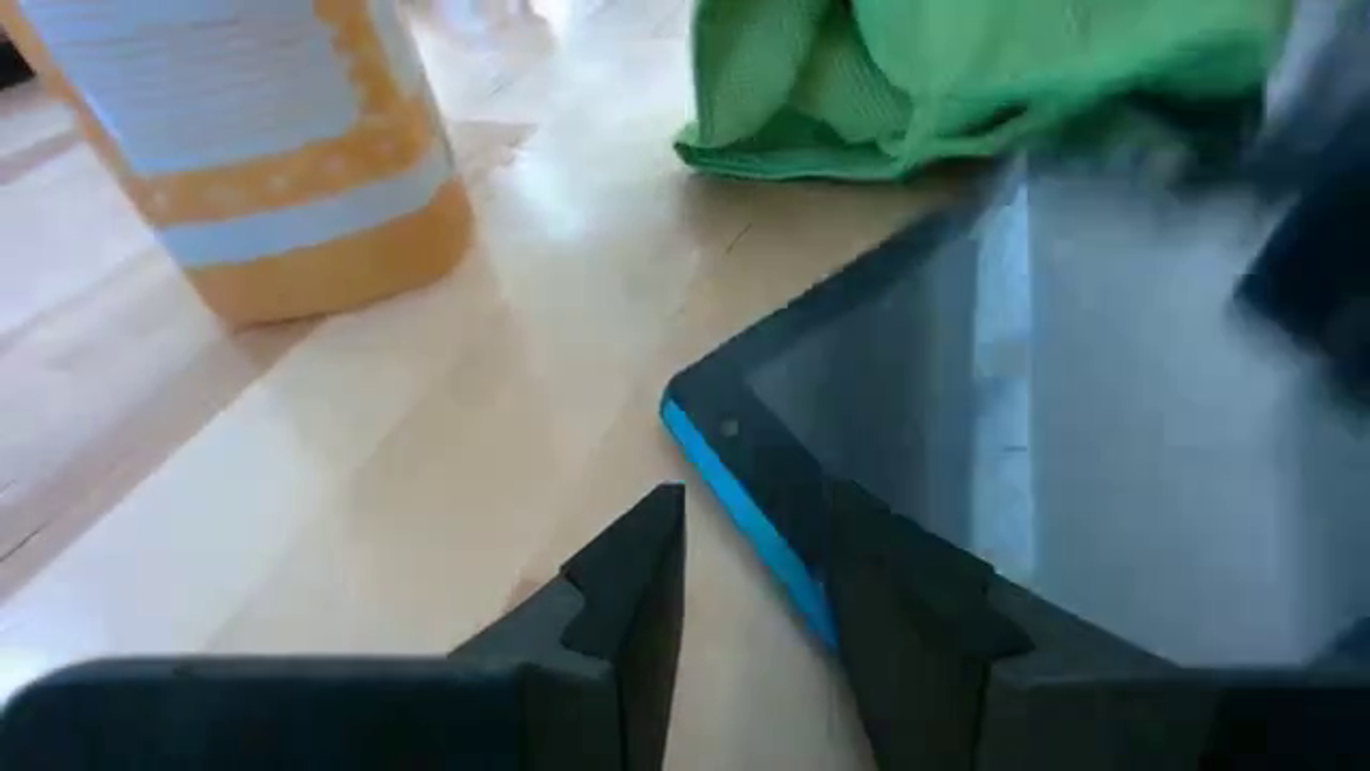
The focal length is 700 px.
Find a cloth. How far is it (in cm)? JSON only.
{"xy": [853, 88], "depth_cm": 19.1}
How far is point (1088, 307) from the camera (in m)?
0.14
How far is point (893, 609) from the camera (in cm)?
7.7
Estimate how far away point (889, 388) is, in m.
0.13
